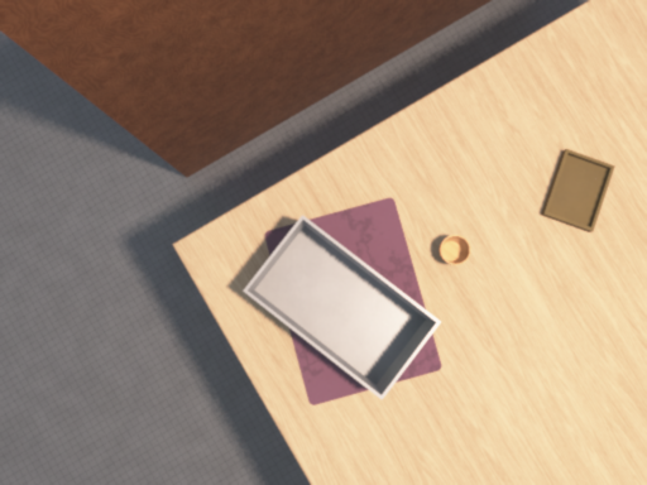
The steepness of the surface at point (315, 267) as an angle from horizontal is 0 degrees.
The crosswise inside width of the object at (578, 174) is 7.0 centimetres.
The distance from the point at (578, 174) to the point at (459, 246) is 22.2 centimetres.
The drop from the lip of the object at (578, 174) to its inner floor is 1.1 centimetres.
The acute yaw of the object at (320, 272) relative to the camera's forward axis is 52 degrees.
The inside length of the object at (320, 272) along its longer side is 23.8 centimetres.
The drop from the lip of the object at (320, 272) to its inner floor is 8.7 centimetres.
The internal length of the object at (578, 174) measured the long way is 10.0 centimetres.
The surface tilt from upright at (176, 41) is 0 degrees.
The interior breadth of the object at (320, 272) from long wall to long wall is 12.8 centimetres.
